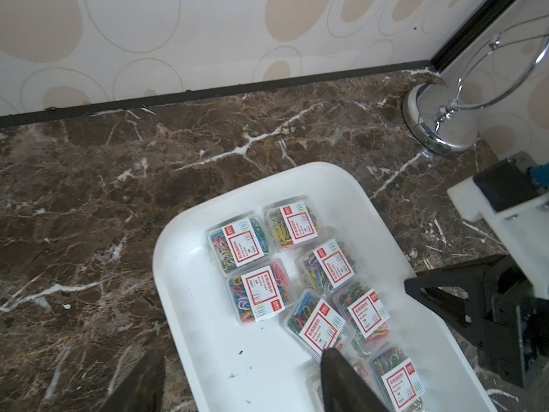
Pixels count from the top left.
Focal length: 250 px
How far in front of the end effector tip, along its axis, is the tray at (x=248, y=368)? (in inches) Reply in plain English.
Roughly 4in.

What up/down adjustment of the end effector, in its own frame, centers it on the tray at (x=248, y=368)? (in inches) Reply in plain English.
7in down relative to the gripper axis.

